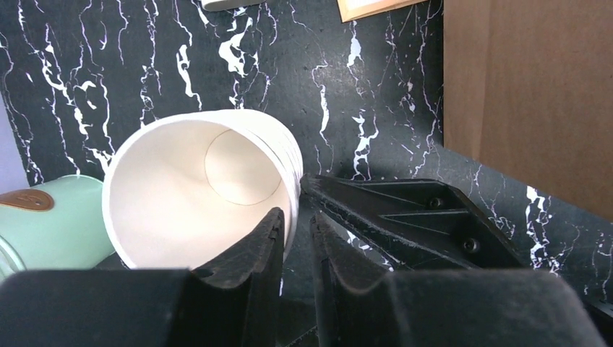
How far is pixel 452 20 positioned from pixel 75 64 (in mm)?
383

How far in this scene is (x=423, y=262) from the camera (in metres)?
0.125

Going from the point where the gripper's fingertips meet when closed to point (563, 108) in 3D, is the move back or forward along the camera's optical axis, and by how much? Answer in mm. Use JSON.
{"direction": "forward", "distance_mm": 21}

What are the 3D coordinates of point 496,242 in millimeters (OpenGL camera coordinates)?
(85, -29, -135)

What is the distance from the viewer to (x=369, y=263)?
8.1cm

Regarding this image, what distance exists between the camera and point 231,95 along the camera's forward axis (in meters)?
0.332

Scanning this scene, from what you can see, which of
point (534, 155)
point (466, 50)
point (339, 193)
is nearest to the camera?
point (339, 193)

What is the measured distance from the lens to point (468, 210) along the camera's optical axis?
151mm

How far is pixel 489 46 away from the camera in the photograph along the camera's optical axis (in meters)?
0.237

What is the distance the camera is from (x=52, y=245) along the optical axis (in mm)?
263

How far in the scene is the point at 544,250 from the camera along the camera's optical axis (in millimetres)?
364

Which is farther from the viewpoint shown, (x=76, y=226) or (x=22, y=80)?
(x=22, y=80)

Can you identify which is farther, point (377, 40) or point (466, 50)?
point (377, 40)

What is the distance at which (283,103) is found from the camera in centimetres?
33.3

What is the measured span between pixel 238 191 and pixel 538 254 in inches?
14.35

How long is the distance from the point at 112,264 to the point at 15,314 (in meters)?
0.416

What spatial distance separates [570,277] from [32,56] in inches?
25.96

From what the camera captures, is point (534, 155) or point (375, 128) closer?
point (534, 155)

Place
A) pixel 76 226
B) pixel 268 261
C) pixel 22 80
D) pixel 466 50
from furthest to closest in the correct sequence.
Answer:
pixel 22 80 > pixel 76 226 > pixel 466 50 > pixel 268 261

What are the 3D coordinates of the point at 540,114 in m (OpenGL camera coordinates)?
(0.147, 0.038, -0.189)

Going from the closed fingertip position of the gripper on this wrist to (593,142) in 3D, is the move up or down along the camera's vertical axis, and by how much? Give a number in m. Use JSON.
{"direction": "up", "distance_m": 0.035}

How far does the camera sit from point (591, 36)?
148mm

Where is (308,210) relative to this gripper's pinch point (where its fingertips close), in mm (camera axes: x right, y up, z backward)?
(11, -20, -205)

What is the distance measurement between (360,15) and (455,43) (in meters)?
0.094

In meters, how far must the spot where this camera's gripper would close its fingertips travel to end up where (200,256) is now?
0.065

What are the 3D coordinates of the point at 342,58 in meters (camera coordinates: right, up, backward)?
(0.043, 0.122, -0.321)

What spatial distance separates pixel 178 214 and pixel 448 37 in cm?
28.8
